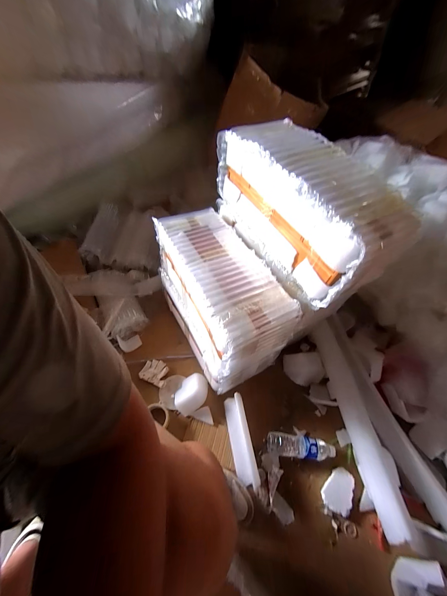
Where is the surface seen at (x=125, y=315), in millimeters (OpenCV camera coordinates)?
(-394, 71, 916)

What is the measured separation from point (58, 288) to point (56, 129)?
139.8 centimetres

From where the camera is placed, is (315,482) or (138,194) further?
(138,194)

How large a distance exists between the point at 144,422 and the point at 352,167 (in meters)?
0.626

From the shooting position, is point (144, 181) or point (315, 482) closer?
point (315, 482)

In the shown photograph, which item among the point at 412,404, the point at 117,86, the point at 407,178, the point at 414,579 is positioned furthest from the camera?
the point at 117,86

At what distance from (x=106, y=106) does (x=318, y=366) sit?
5.540ft

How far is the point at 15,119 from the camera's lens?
3.367ft

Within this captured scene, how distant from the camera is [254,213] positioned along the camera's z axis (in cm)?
67.0

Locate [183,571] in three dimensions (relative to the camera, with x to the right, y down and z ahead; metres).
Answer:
(-0.040, 0.271, 0.225)

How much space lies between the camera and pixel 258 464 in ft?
2.368

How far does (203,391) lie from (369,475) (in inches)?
22.88

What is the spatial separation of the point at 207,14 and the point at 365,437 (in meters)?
2.195

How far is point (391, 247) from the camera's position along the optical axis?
468 millimetres

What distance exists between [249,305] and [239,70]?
124.6 cm

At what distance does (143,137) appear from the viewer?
136.4 centimetres

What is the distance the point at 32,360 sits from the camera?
16.7 centimetres

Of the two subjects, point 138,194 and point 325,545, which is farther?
point 138,194

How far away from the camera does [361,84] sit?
5.571 feet

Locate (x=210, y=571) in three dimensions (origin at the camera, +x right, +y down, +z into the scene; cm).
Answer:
(-1.3, 27.7, 23.0)

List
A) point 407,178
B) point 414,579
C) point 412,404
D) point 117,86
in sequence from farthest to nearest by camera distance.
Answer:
1. point 117,86
2. point 407,178
3. point 412,404
4. point 414,579

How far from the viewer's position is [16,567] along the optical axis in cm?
44.2

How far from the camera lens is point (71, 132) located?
3.845 ft
